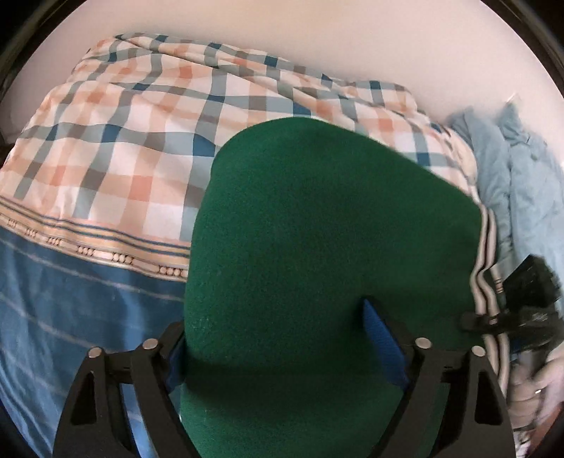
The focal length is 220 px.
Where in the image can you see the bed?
[71, 317]

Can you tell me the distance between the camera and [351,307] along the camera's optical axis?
0.104m

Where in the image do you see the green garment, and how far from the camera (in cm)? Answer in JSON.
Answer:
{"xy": [317, 247], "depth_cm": 10.4}

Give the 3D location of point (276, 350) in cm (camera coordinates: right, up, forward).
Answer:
(-0.3, -4.8, 8.6)

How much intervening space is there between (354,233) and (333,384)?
0.082m

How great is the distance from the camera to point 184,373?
0.074m

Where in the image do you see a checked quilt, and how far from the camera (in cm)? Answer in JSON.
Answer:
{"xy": [141, 141], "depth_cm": 19.1}

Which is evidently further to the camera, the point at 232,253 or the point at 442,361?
the point at 232,253

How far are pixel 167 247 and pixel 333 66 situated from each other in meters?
0.619

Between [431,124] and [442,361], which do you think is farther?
[431,124]

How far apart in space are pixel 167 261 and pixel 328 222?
0.140 m

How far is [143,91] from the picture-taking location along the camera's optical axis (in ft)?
0.681

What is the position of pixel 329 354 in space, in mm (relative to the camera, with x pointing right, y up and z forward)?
(23, -57, 94)

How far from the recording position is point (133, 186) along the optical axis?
176 mm

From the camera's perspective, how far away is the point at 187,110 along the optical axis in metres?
0.227

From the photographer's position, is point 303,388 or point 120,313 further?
point 120,313

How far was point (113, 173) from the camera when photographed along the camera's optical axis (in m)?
0.169

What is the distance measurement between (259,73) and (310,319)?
392mm

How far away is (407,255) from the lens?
0.414ft

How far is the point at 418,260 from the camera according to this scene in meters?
0.130

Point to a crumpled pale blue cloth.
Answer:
[522, 176]
